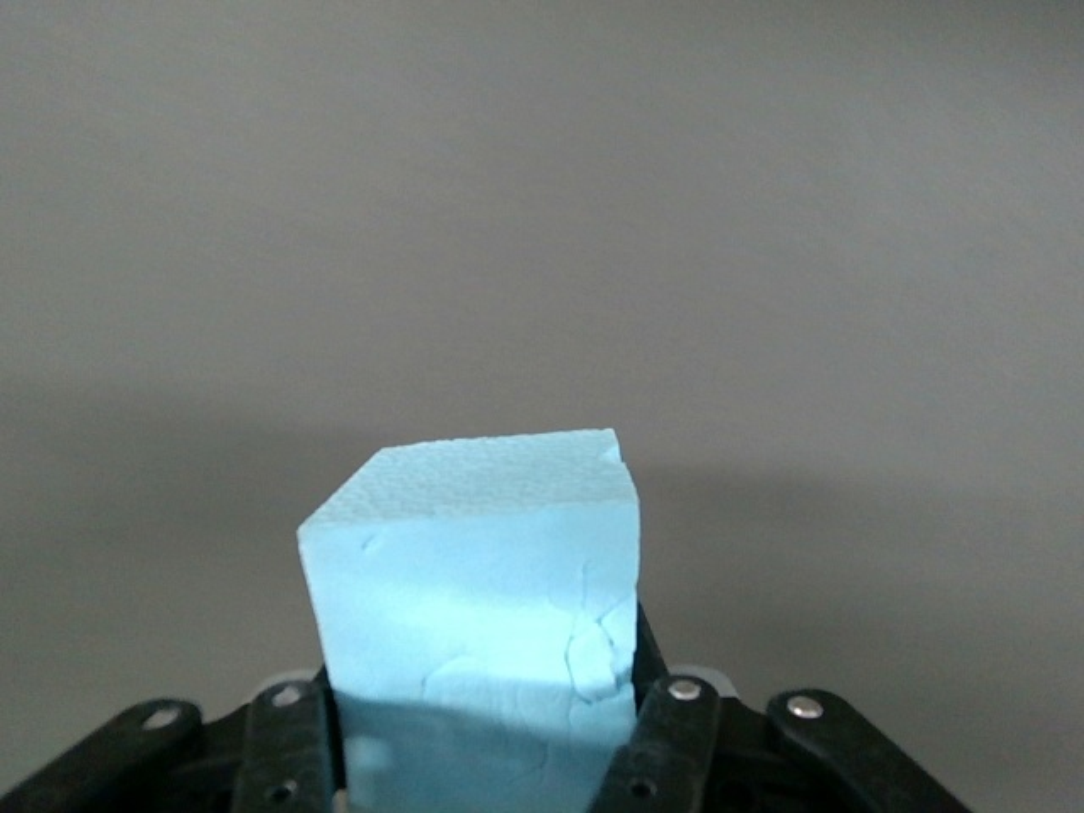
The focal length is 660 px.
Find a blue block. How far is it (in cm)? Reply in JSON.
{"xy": [471, 566], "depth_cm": 11.2}
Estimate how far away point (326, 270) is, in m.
0.340
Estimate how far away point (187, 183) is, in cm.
33.0
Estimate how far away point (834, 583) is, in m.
0.381
